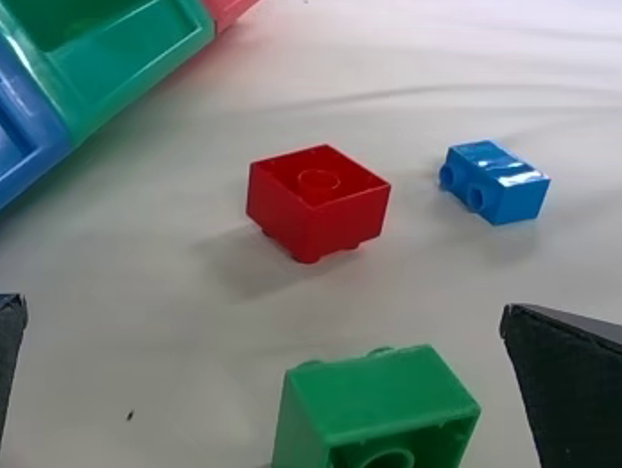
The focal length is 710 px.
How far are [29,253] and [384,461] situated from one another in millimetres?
127

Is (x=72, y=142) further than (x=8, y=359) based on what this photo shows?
Yes

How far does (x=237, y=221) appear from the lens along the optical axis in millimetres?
237

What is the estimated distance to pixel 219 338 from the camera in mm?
188

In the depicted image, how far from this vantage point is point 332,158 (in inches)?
9.32

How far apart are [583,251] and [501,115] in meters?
0.10

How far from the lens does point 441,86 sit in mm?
355

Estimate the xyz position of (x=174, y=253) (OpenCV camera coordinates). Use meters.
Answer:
(-0.043, 0.006, 0.218)

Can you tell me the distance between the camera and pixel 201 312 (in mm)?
196

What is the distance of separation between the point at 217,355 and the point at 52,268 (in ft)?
0.20

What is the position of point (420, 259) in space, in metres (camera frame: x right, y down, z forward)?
(0.034, 0.008, 0.231)

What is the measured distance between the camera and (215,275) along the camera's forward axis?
0.21 m

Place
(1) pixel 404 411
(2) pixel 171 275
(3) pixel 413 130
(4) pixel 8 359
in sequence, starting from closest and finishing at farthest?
(4) pixel 8 359 < (1) pixel 404 411 < (2) pixel 171 275 < (3) pixel 413 130

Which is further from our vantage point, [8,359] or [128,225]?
[128,225]

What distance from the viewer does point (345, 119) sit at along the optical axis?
314 millimetres

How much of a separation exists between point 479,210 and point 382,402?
0.456 feet

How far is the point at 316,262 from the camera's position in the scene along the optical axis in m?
0.22

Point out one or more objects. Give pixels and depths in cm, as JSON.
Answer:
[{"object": "loose green block", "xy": [375, 440], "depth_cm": 13.4}]
